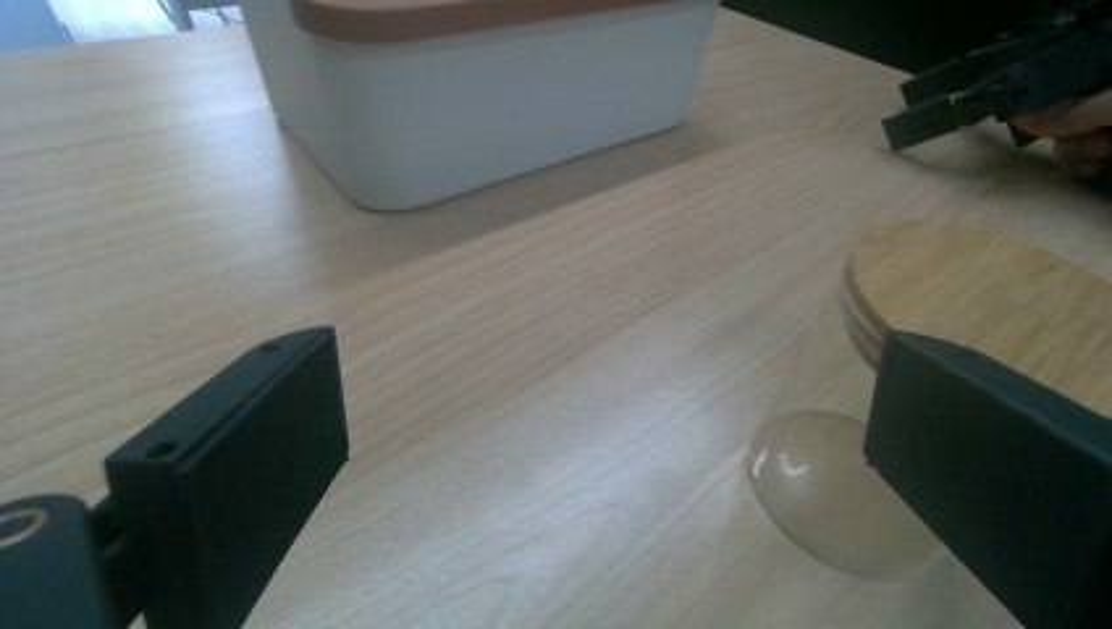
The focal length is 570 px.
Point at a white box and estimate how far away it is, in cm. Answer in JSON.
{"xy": [441, 95], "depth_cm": 25.4}
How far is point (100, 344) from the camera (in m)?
0.21
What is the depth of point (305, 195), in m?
0.29
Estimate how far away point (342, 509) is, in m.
0.17
